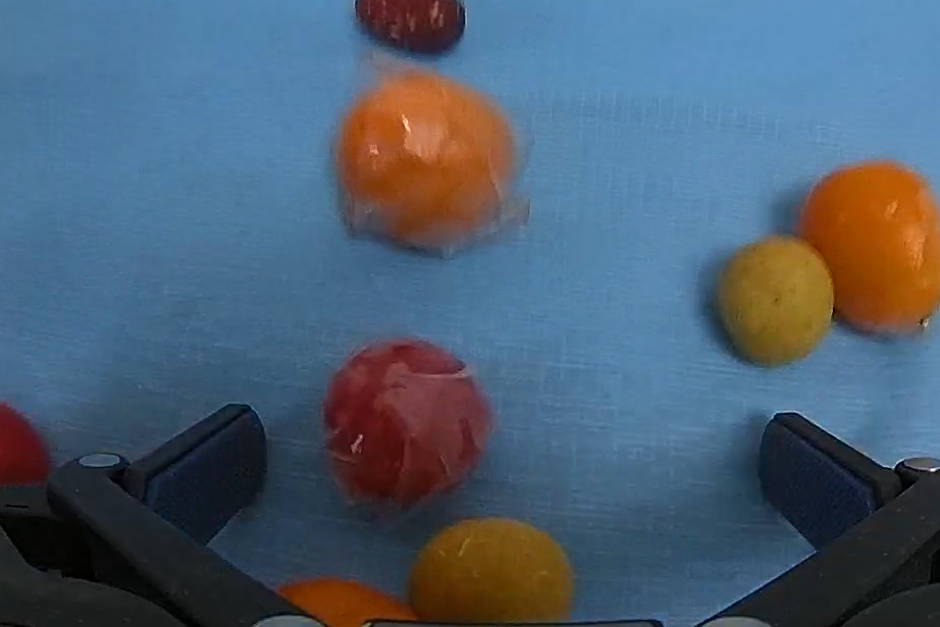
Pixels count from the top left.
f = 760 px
Could you tell me how far apart the wrapped red fruit at <407, 420> and the orange fruit at <341, 609> really are?
34 mm
narrower than 10 mm, the wrapped red fruit at <407, 420>?
No
